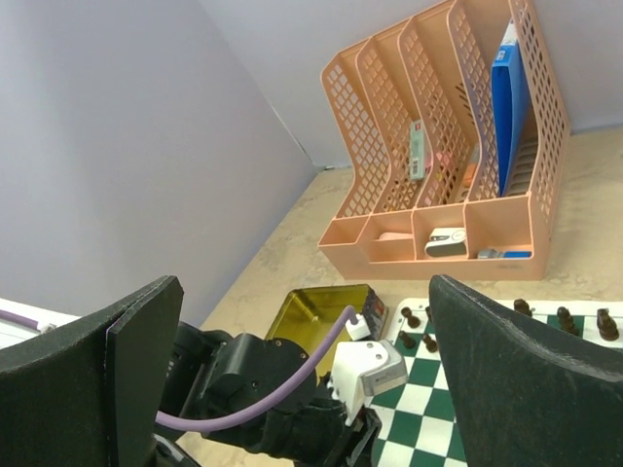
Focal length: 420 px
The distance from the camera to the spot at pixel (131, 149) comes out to 849 millimetres.
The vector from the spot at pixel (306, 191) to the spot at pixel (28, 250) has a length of 621 millimetres.
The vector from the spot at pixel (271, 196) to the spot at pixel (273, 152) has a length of 112 millimetres.
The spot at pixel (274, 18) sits 865 millimetres from the camera.
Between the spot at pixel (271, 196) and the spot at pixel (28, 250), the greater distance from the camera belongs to the spot at pixel (271, 196).
